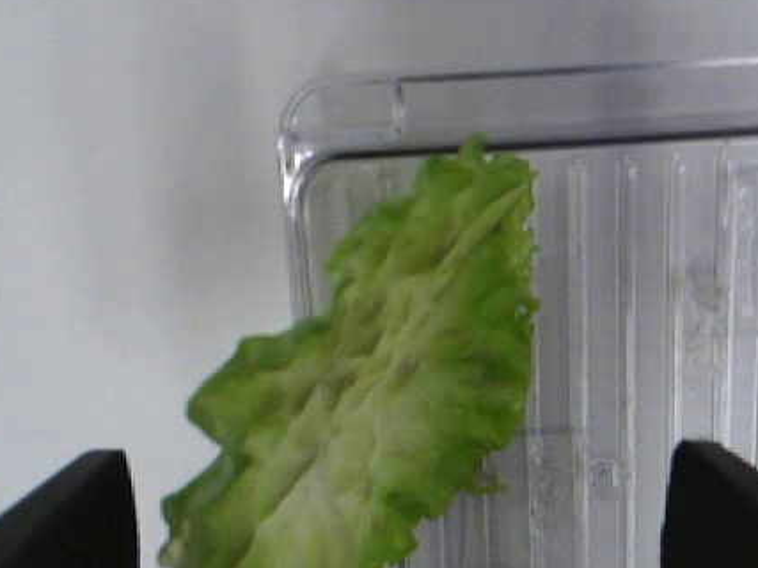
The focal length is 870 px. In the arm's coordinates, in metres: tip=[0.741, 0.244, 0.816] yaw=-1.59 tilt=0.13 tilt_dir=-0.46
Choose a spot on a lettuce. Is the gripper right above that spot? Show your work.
Lettuce: pixel (352, 421)
Going straight down, the gripper lands at: (381, 395)
Error right in the image ≈ -0.006 m
Error up in the image ≈ -0.004 m
Image right, in the arm's axes = (cos(yaw), sin(yaw)) = (cos(-1.59), sin(-1.59)) = (-0.019, -1.000)
Image up, in the arm's axes = (-sin(yaw), cos(yaw)) = (1.000, -0.019)
Move = error right × image right + error up × image up = -0.006 × (-0.019, -1.000) + (-0.004) × (1.000, -0.019) = (-0.004, 0.006) m
Target = tip + move = (0.741, 0.244) + (-0.004, 0.006) = (0.737, 0.250) m
Distance to move = √((-0.004)² + 0.006²) = 0.007 m
Lined up (within 0.02 m)? 0.007 < 0.02, so yes
